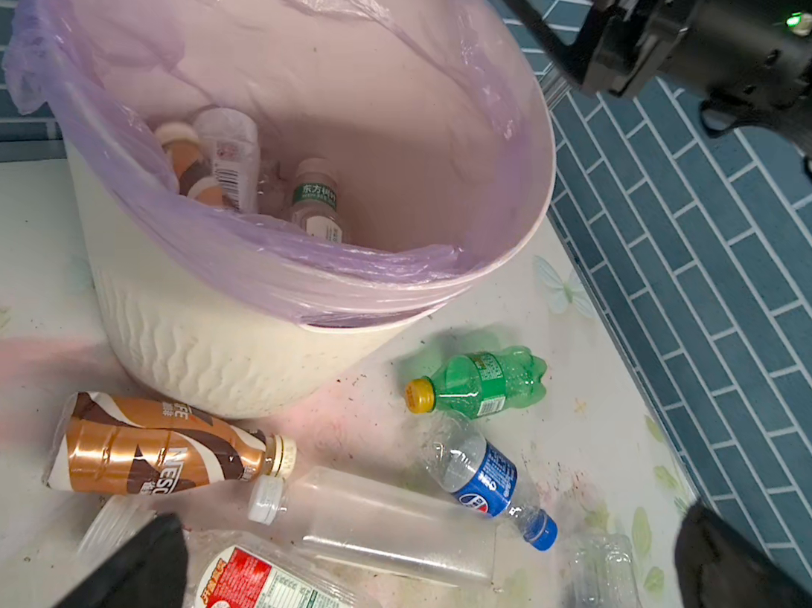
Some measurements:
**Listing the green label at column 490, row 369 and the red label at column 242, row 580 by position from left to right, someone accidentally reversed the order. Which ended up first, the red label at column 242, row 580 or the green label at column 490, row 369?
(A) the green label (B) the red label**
(A)

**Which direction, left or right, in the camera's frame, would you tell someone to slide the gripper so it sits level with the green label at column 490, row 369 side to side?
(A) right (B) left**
(A)

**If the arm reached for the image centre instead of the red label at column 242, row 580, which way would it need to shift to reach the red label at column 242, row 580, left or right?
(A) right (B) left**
(B)

